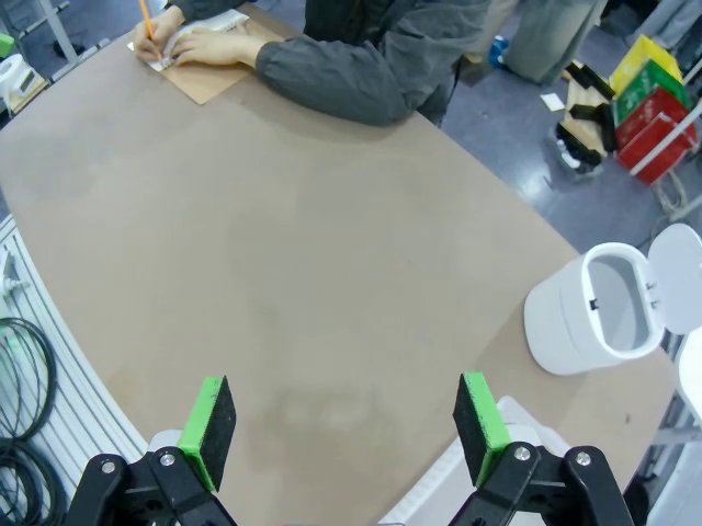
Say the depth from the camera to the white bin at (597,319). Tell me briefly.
Close to 35.9 cm.
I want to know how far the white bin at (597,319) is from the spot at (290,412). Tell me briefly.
Straight line: 34.9 cm.
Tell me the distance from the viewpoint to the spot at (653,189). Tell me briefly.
It's 174.5 cm away.
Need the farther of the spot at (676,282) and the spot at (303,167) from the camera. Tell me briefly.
It would be the spot at (303,167).
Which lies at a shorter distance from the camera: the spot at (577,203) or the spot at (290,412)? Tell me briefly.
It's the spot at (290,412).
